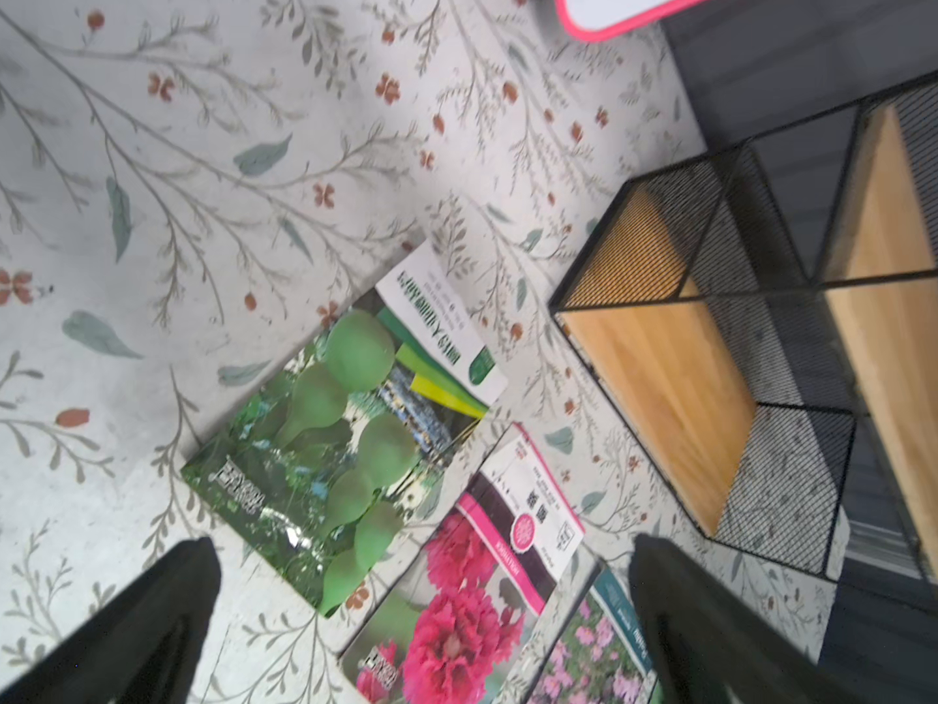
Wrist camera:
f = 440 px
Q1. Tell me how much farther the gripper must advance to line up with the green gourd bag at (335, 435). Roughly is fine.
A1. Roughly 13 cm.

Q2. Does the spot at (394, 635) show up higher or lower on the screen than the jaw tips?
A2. In the image, the spot at (394, 635) appears lower than the jaw tips.

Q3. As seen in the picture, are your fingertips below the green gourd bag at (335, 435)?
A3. Yes.

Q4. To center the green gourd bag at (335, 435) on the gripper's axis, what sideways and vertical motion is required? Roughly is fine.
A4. Go 4 cm left and 8 cm down.

